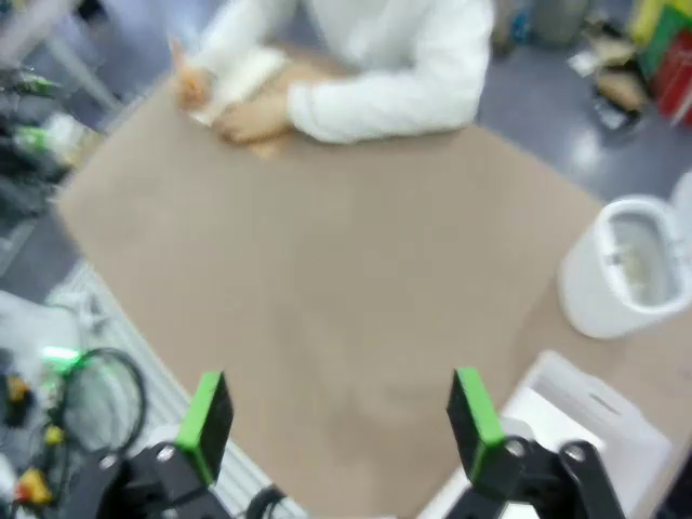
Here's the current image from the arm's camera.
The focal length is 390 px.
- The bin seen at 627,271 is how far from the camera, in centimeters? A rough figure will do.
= 44
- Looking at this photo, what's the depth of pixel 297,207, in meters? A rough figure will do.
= 0.57
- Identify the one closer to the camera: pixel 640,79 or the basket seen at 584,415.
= basket seen at 584,415
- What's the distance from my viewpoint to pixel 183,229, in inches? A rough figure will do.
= 23
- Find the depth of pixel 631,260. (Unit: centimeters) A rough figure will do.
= 43
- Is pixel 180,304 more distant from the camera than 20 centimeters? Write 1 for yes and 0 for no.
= 1
